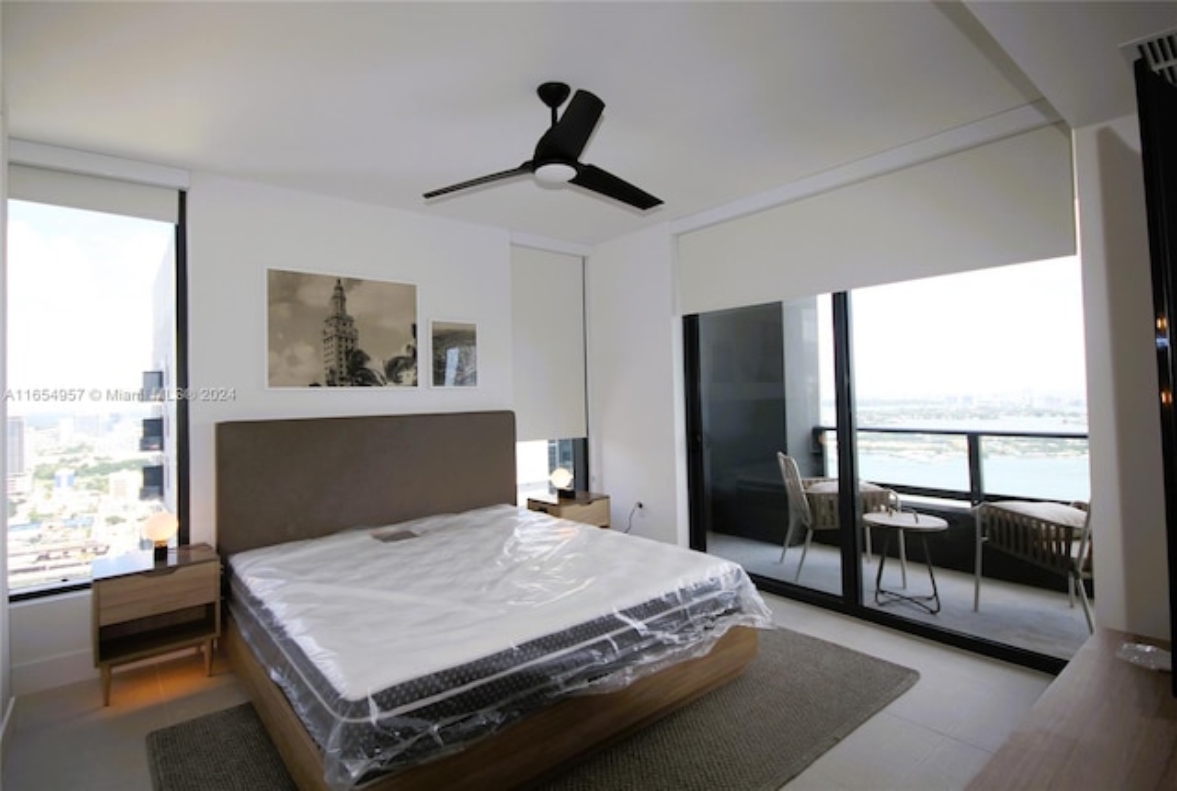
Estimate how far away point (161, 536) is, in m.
2.926
